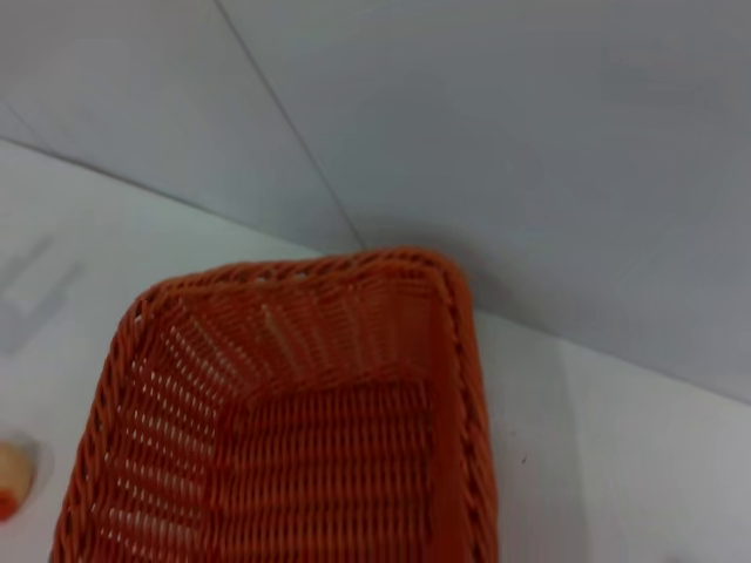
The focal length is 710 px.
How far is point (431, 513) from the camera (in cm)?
35.9
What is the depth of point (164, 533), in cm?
38.0
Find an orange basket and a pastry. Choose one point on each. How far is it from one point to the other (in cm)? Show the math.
Orange basket: at (306, 421), depth ≈ 41.7 cm
Pastry: at (13, 476), depth ≈ 45.2 cm
Difference across the image ≈ 19.2 cm
Depth difference = 45.2 - 41.7 = 3.5 cm
Straight-line distance = sqrt(difference across the image^2 + depth difference^2) = sqrt(19.2^2 + 3.5^2) = 19.5 cm
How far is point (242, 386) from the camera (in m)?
0.44
